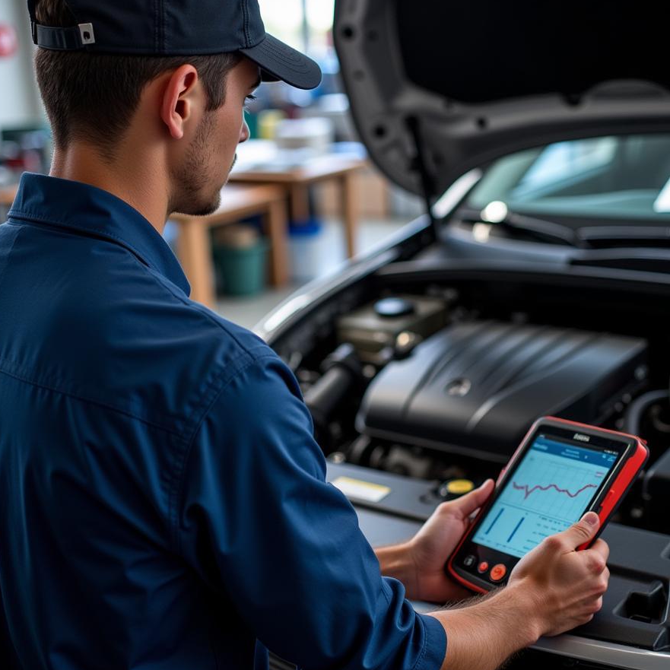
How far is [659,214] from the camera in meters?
2.37

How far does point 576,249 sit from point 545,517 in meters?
1.12

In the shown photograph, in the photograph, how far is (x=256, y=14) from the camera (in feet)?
3.68

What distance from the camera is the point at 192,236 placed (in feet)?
17.4

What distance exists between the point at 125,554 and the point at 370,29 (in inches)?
62.3

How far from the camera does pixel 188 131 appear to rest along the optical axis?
1.06m

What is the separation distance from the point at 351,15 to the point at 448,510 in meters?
1.20

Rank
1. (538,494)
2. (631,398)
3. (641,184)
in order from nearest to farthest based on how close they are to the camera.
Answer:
(538,494), (631,398), (641,184)

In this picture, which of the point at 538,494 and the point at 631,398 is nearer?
the point at 538,494

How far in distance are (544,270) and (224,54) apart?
1.33 metres

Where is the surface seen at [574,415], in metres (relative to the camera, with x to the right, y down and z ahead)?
(0.45, 0.15, 1.80)

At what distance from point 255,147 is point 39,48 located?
255 inches

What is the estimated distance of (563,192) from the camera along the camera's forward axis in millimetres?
2613

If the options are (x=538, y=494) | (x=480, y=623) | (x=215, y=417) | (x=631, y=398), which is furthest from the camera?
(x=631, y=398)

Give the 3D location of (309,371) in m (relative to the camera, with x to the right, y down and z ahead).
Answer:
(-0.06, 0.09, 2.29)

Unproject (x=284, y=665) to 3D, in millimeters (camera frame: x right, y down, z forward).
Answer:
(-81, 528, 1526)

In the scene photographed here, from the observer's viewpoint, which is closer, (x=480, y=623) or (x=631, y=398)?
(x=480, y=623)

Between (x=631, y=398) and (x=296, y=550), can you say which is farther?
(x=631, y=398)

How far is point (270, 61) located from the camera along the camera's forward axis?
1123 millimetres

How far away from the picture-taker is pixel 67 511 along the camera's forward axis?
95 centimetres

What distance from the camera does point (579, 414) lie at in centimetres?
180

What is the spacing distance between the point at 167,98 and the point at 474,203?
1820 millimetres

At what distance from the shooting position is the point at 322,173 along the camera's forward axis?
630cm
